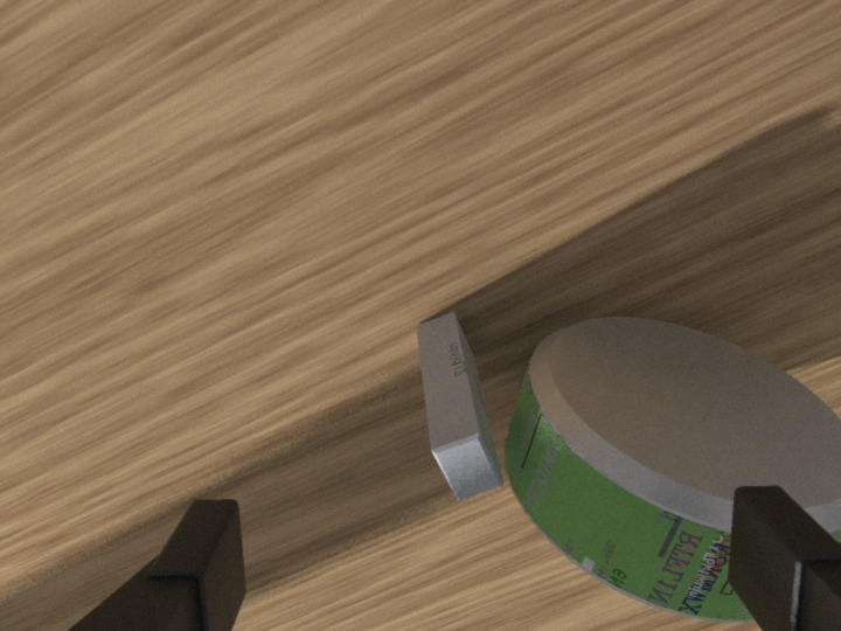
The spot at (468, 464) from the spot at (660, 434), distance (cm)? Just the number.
4.4
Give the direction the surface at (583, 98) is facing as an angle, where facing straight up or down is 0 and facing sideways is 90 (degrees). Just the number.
0
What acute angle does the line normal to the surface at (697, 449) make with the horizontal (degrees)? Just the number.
0
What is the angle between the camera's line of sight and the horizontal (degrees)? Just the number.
59
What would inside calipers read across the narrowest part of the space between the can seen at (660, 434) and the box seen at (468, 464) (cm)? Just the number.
0.5
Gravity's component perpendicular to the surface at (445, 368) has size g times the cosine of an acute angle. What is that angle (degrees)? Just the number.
90
